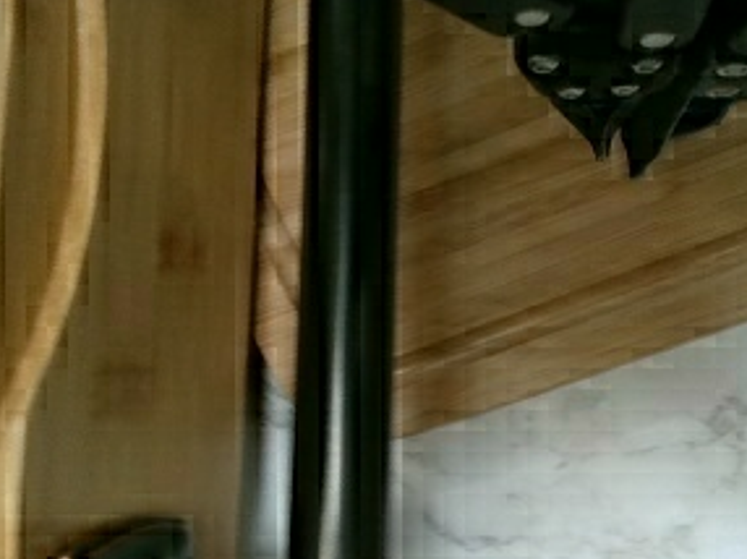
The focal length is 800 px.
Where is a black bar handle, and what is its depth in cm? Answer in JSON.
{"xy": [346, 317], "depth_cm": 17.3}
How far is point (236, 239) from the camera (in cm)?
23.6
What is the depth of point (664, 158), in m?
0.24
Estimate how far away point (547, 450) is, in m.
0.25
